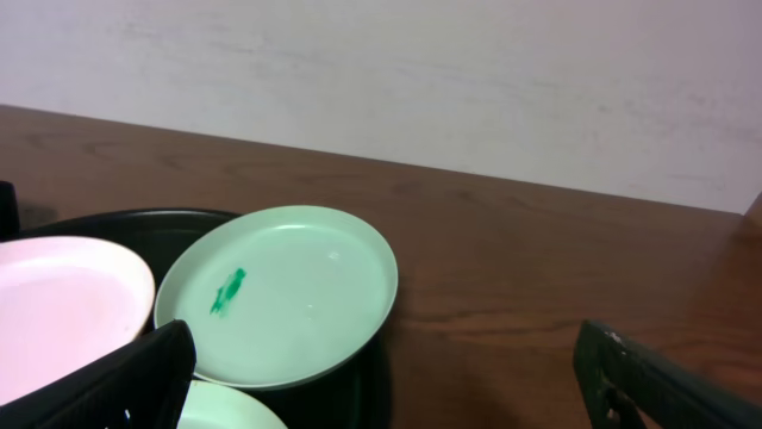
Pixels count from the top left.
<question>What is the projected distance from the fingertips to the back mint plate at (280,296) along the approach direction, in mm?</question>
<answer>183mm.</answer>
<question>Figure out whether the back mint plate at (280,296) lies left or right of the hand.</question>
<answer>Left.</answer>
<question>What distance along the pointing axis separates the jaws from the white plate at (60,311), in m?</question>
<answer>0.154m.</answer>
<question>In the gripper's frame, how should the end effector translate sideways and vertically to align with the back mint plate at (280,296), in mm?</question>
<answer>80mm left, 119mm down.</answer>
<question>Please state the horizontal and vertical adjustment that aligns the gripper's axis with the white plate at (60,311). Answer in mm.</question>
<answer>236mm left, 113mm down.</answer>
